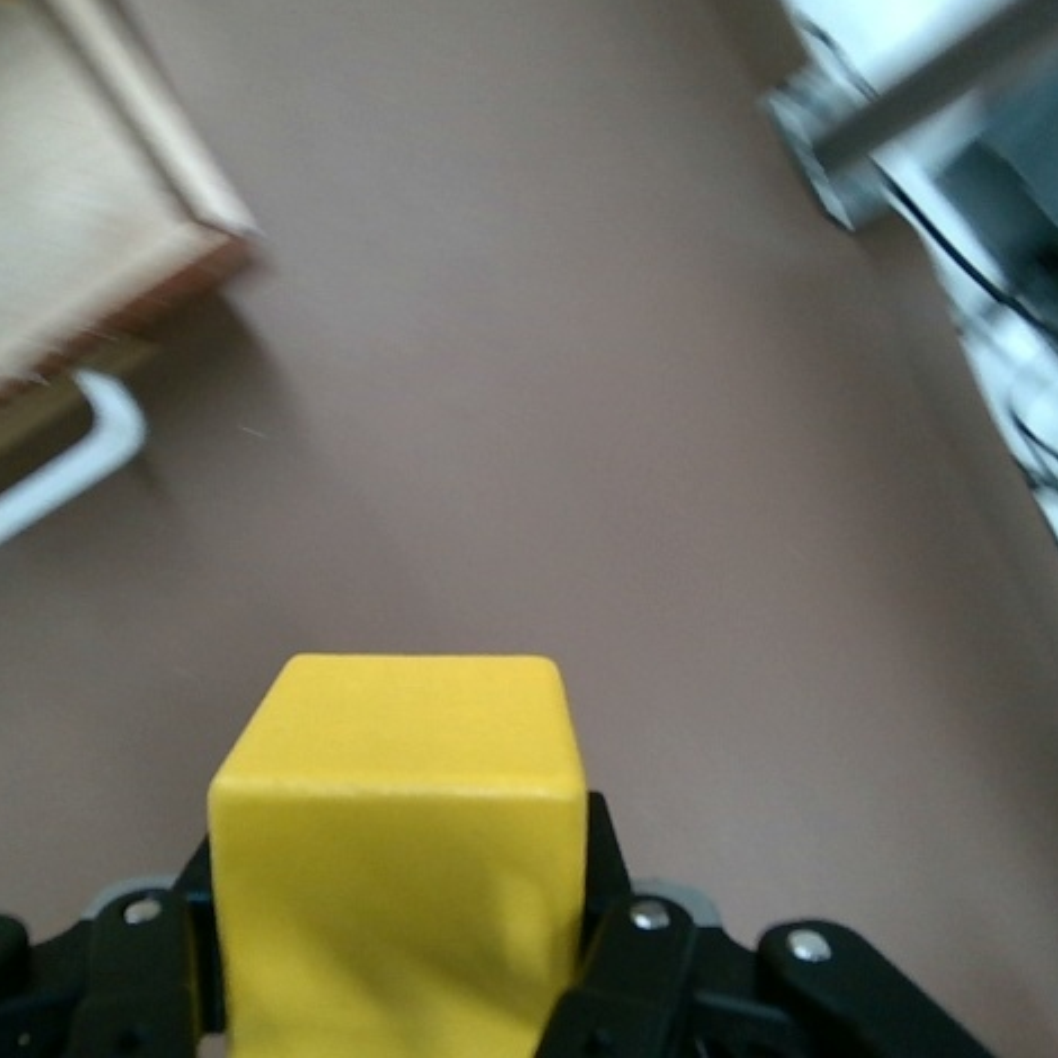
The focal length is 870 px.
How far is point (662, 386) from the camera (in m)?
0.540
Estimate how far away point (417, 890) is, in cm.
12.0
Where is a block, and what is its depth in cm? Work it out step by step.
Position in the image: (399, 798)
Opposite edges: (214, 856), (584, 856)
Apparent span = 584 - 214 = 370 px
Physical span: about 5.1 cm
Distance = focal length * physical span / apparent span = 870 * 5.1 / 370 = 12.0 cm
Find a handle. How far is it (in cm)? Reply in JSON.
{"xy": [120, 428], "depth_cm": 35.1}
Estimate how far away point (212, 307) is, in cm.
49.6
